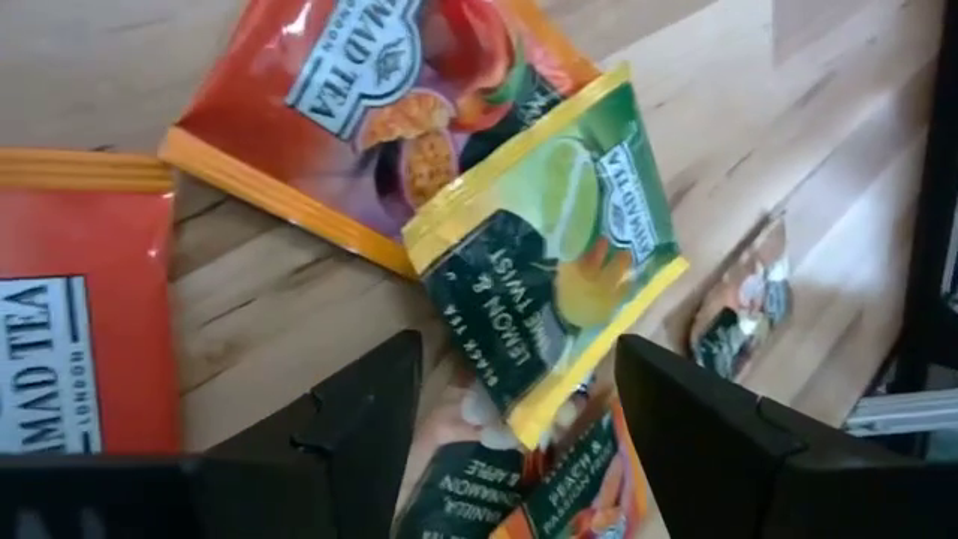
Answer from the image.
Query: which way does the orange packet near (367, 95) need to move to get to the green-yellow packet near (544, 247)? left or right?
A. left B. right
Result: B.
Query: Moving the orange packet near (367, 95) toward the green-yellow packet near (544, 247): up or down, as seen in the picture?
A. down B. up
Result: A.
